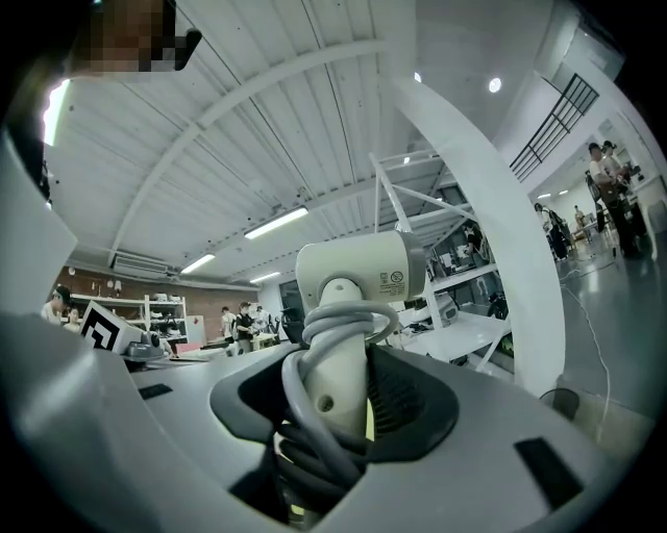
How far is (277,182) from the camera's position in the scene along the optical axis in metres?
2.08

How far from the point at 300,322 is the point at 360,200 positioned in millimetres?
2599

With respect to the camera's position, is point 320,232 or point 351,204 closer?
point 351,204

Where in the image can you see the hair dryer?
(354,274)

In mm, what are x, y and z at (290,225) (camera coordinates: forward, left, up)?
(3274, 937, 913)

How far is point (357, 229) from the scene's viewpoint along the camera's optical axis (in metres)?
4.35

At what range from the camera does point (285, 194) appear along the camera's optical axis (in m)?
2.36

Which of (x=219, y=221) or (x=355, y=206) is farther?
(x=355, y=206)

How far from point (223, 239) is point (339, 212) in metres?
2.60

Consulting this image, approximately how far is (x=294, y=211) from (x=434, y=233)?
6.192 feet

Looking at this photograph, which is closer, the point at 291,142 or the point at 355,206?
the point at 291,142

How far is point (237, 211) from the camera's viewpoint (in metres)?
2.38

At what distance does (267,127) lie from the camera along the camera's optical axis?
4.128 ft

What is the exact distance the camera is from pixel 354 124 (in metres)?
1.45

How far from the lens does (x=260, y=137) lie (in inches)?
52.89

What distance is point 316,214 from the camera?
3156mm

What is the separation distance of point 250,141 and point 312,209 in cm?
144.4

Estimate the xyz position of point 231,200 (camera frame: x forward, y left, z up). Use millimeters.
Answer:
(2086, 1572, 1041)
